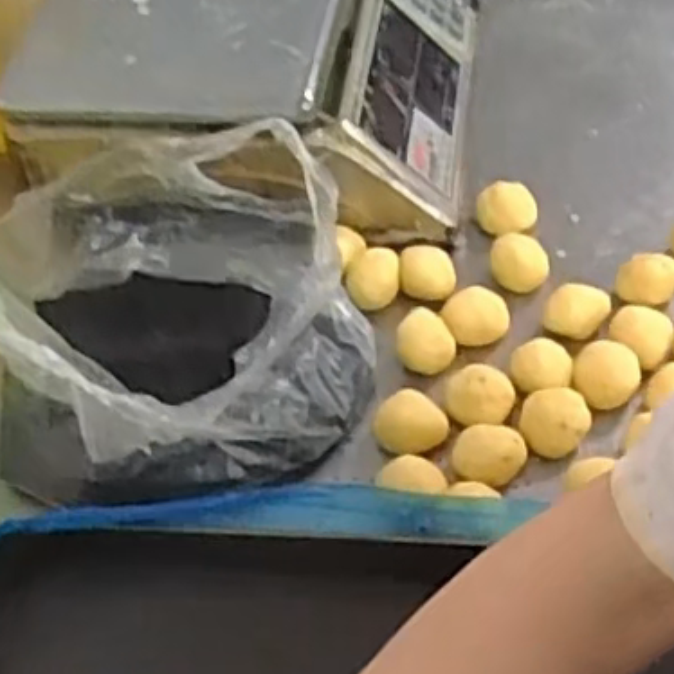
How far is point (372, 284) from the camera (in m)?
0.751
